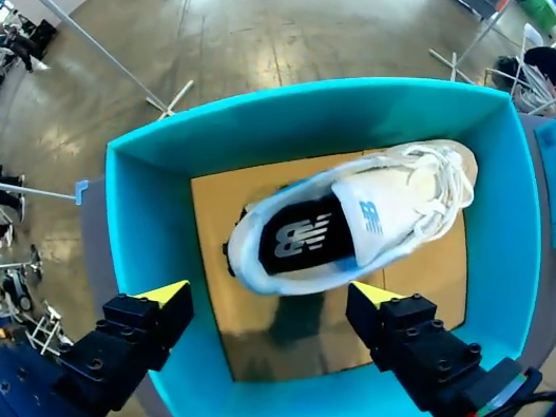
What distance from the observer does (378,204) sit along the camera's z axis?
0.472 ft

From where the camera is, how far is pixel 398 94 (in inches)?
4.92

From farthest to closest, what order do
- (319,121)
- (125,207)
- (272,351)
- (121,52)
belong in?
(121,52)
(272,351)
(319,121)
(125,207)

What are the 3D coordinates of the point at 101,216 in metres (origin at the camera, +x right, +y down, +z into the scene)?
(-0.279, 0.016, 0.274)

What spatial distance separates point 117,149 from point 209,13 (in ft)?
6.153

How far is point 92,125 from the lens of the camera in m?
1.189

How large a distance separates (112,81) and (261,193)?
1900 millimetres

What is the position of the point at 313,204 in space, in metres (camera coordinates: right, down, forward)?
(0.033, -0.004, 0.202)

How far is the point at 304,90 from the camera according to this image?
117mm

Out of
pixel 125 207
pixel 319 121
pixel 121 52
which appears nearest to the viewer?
pixel 125 207

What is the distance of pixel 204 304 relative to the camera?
230 millimetres

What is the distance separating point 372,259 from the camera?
0.476 feet

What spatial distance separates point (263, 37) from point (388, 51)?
84.1 cm

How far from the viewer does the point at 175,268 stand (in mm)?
189

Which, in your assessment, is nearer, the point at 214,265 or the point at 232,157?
the point at 232,157

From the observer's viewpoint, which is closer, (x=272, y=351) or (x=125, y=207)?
(x=125, y=207)

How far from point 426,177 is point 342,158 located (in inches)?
4.51

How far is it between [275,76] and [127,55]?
4.505 feet

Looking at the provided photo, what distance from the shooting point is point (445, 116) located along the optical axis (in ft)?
0.519

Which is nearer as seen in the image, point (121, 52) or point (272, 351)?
point (272, 351)

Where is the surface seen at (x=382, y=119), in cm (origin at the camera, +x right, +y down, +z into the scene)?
(9.0, -7.5, 16.5)

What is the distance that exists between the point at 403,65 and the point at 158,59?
169.5cm

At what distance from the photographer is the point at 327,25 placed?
3.659 ft
